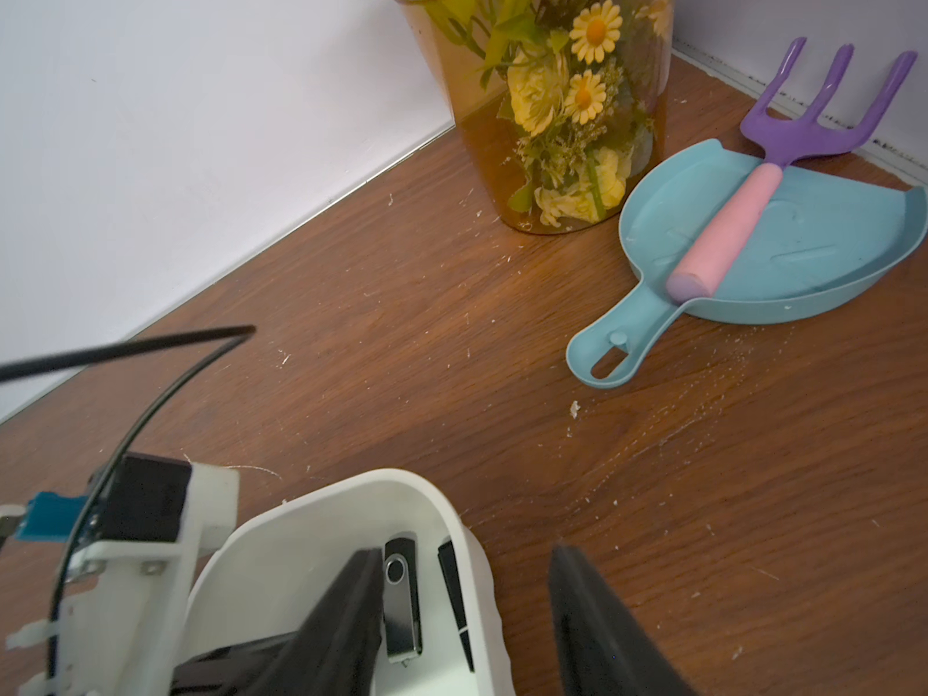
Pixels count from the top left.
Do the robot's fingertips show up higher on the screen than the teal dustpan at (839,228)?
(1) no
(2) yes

(1) no

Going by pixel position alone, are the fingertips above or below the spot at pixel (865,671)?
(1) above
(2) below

(1) above

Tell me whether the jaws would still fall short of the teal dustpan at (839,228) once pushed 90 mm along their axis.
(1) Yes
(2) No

(1) Yes

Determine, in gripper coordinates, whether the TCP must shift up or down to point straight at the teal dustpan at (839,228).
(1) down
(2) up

(2) up

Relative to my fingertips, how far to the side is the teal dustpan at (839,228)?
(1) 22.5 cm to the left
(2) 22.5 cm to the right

(2) 22.5 cm to the right

